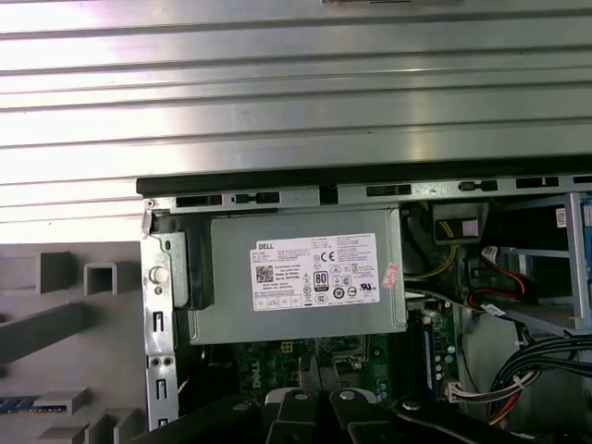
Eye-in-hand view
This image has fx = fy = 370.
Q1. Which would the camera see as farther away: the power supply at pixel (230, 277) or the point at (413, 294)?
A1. The point at (413, 294)

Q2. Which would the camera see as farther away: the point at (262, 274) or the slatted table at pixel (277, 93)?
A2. The slatted table at pixel (277, 93)

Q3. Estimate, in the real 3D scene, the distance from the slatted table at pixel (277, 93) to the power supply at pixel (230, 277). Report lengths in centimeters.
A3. 23.9 cm

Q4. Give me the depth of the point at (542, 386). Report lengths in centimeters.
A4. 37.7 cm

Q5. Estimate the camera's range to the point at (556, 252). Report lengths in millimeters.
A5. 245 mm

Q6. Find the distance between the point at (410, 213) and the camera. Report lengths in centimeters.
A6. 38.0 cm

